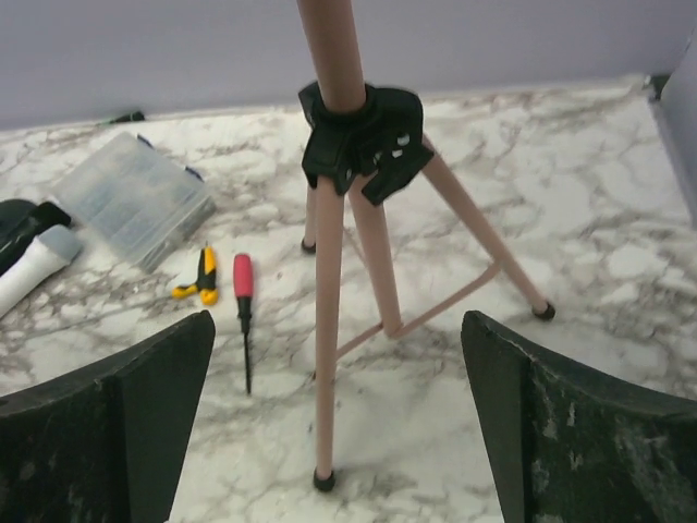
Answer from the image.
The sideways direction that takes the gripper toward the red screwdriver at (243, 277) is left.
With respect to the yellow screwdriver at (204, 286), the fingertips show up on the right side of the frame.
